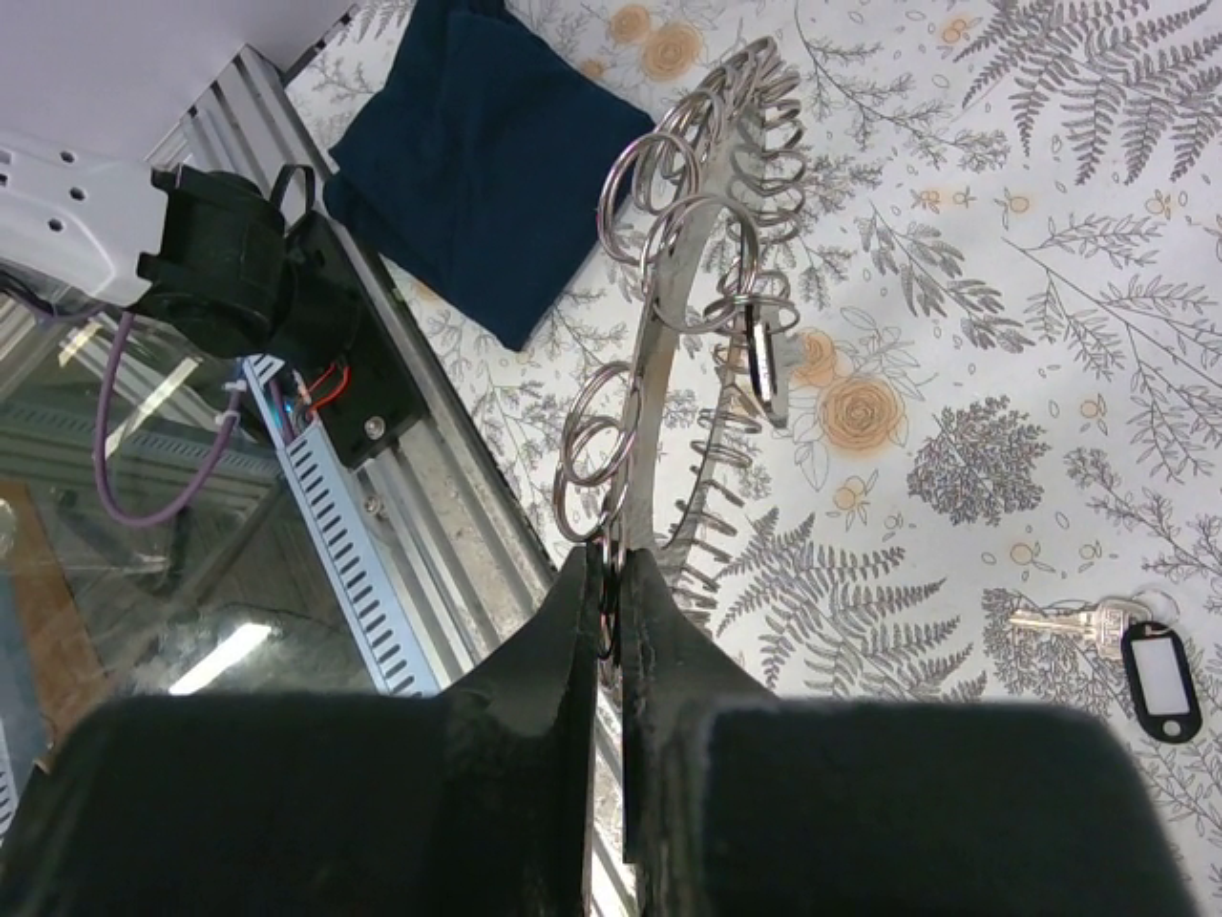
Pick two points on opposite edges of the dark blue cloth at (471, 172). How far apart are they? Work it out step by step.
Physical size ≈ 16.3 cm
Endpoints: (403, 266), (557, 56)
Size in the image = √((557 - 403)² + (266 - 56)²) = 260 px
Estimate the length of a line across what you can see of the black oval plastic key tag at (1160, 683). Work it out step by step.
Physical size ≈ 4.8 cm
Endpoints: (1145, 621), (1175, 741)
Size in the image = √((1175 - 1145)² + (741 - 621)²) = 124 px
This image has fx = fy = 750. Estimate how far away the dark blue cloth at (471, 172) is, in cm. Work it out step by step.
Depth = focal length × physical size / size in the image = 750 × 16.3 / 260 = 47.0 cm
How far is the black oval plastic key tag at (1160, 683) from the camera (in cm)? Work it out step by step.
Depth = focal length × physical size / size in the image = 750 × 4.8 / 124 = 29.0 cm
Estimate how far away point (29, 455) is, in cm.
65.4
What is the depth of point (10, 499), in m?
0.648
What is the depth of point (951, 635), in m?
0.339
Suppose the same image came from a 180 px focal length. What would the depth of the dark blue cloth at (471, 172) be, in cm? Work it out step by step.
Depth = focal length × physical size / size in the image = 180 × 16.3 / 260 = 11.3 cm
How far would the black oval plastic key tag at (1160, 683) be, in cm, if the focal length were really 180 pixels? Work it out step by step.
Depth = focal length × physical size / size in the image = 180 × 4.8 / 124 = 7.0 cm
